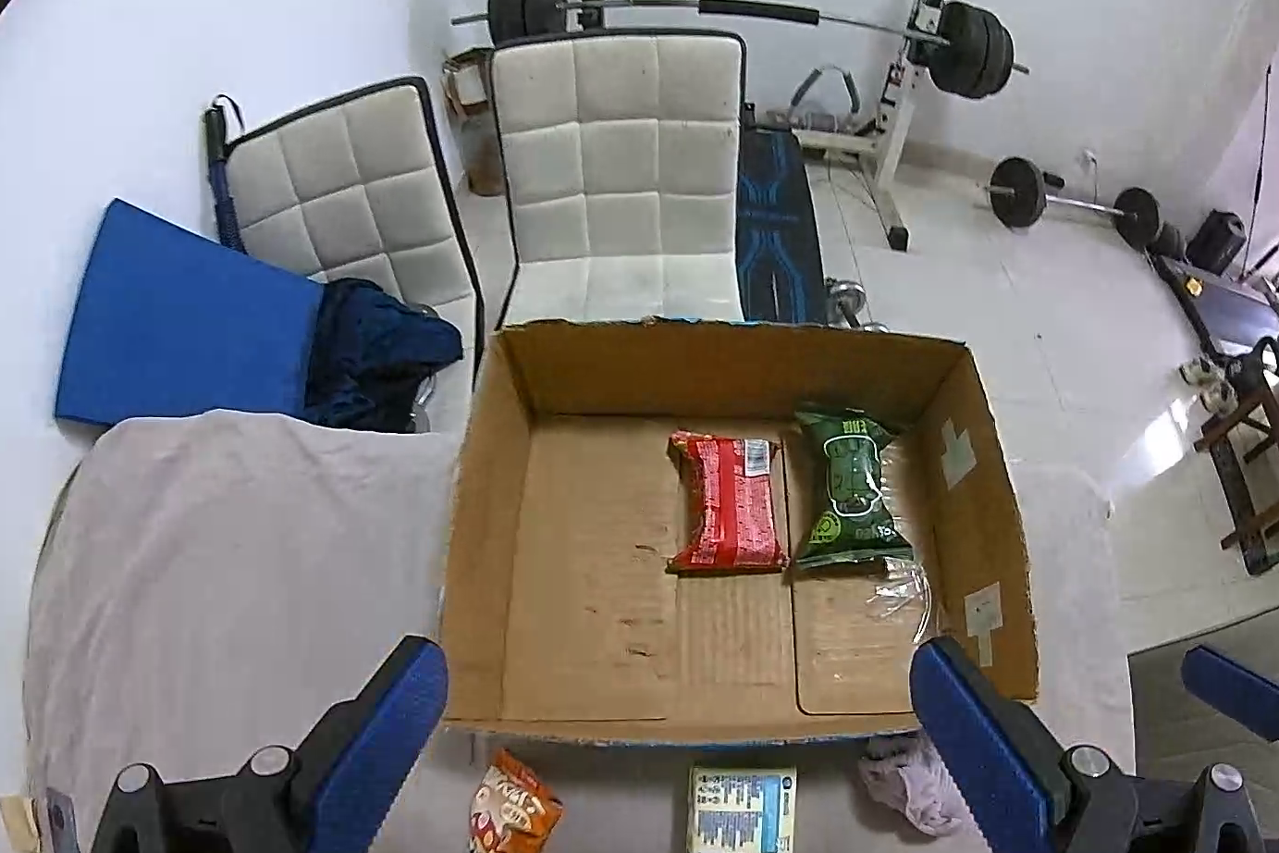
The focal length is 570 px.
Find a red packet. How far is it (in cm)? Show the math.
Pixel: (728, 504)
Edges: (727, 575), (728, 437)
Size in the image = sqrt((728 - 727)**2 + (575 - 437)**2) = 138 px
True size ~ 10.2 cm
Distance = focal length * true size / size in the image = 570 * 10.2 / 138 = 42.1 cm
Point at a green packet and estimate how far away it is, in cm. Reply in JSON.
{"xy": [848, 488], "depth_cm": 38.2}
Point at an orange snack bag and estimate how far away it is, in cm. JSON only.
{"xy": [512, 822], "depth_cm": 30.4}
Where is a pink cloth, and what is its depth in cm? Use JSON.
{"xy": [913, 785], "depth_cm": 31.0}
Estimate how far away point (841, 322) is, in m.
1.399
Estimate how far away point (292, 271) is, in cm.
78.7
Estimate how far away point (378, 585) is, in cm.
39.2
